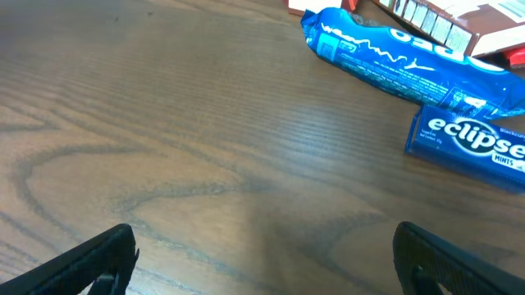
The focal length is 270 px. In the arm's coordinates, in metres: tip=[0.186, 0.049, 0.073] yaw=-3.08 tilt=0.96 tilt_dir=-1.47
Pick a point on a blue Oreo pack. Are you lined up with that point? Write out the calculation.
Blue Oreo pack: pixel (422, 72)
Spot straight below the gripper: (267, 269)
Error right in the picture: about 0.118 m
Error up in the picture: about 0.131 m
Picture right, in the arm's axes = (cos(yaw), sin(yaw)) = (cos(-3.08), sin(-3.08)) = (-0.998, -0.062)
Picture up, in the arm's axes = (-sin(yaw), cos(yaw)) = (0.062, -0.998)
Move = error right * picture right + error up * picture up = 0.118 * (-0.998, -0.062) + 0.131 * (0.062, -0.998) = (-0.110, -0.138) m
Target = tip + move = (0.186, 0.049) + (-0.110, -0.138) = (0.076, -0.089) m
Length of the move = sqrt((-0.110)^2 + (-0.138)^2) = 0.176 m
Lined up (within 0.02 m)? 0.176 >= 0.02, so no
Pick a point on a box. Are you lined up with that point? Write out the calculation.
Box: pixel (474, 25)
Spot straight below the gripper: (267, 269)
Error right in the picture: about 0.159 m
Error up in the picture: about 0.164 m
Picture right, in the arm's axes = (cos(yaw), sin(yaw)) = (cos(-3.08), sin(-3.08)) = (-0.998, -0.062)
Picture up, in the arm's axes = (-sin(yaw), cos(yaw)) = (0.062, -0.998)
Move = error right * picture right + error up * picture up = 0.159 * (-0.998, -0.062) + 0.164 * (0.062, -0.998) = (-0.149, -0.174) m
Target = tip + move = (0.186, 0.049) + (-0.149, -0.174) = (0.037, -0.125) m
Length of the move = sqrt((-0.149)^2 + (-0.174)^2) = 0.229 m
Lined up (within 0.02 m)? 0.229 >= 0.02, so no
